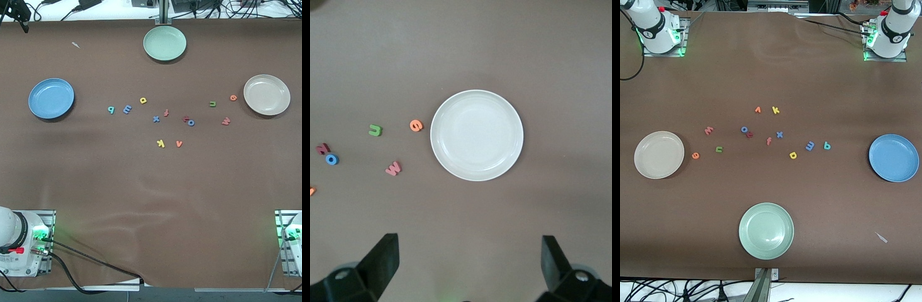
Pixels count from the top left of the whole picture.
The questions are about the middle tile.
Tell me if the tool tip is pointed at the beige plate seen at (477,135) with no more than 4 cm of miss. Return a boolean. False
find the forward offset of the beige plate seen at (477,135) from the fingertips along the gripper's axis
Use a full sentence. For the fingertips to be even with the beige plate seen at (477,135), the arm must advance 382 mm.
